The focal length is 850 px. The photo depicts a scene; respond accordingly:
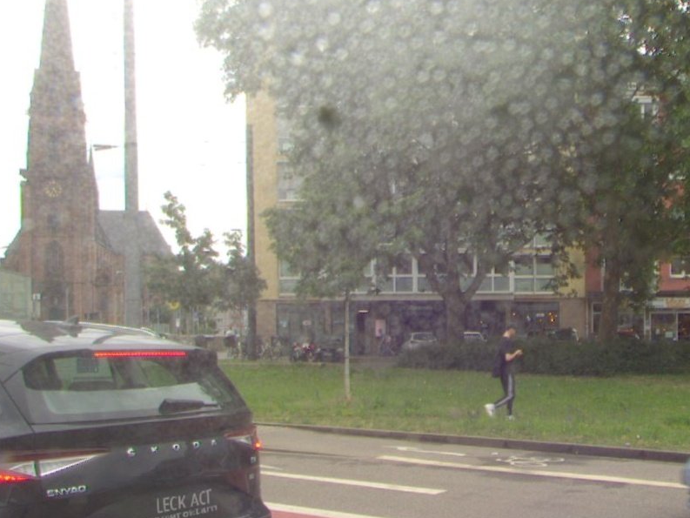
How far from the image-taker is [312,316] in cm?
5153

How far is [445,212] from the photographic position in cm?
3143

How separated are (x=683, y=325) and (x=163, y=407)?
181ft

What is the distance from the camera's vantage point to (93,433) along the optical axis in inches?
142

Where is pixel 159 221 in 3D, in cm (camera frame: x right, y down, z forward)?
(-610, -116, 2945)

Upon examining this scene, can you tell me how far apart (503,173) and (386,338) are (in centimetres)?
2328

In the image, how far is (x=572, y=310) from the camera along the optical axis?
165ft

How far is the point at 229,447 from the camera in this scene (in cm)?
426

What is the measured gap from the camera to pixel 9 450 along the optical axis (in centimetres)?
351

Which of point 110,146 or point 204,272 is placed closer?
point 110,146

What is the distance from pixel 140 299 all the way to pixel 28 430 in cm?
2063

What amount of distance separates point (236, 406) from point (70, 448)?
100 centimetres

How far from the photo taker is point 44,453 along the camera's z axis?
11.3ft

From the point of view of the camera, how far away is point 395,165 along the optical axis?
39.9 meters

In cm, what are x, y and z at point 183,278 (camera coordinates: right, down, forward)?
(-528, 65, 2881)

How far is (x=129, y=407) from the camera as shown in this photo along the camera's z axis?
3922 mm

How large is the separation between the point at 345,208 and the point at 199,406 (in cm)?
1515

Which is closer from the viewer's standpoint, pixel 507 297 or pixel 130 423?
pixel 130 423

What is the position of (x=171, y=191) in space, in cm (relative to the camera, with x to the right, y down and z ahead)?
(-569, -213, 2938)

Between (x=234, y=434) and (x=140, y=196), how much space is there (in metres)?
20.5

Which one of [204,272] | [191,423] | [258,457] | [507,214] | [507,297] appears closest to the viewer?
[191,423]

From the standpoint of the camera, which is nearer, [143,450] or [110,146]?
[143,450]

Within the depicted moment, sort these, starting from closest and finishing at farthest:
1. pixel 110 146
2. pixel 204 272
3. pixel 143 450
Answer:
pixel 143 450
pixel 110 146
pixel 204 272
